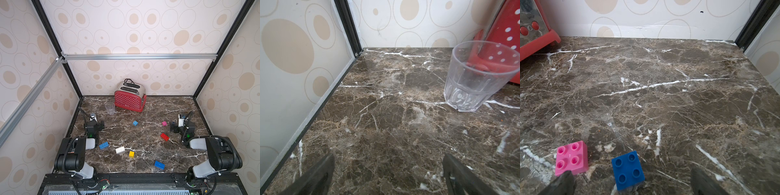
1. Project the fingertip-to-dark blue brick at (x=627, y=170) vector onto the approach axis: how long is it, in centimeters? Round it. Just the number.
3
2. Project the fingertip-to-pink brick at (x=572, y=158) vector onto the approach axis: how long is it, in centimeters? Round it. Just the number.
4
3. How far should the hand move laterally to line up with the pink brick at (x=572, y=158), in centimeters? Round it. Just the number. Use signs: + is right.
-7
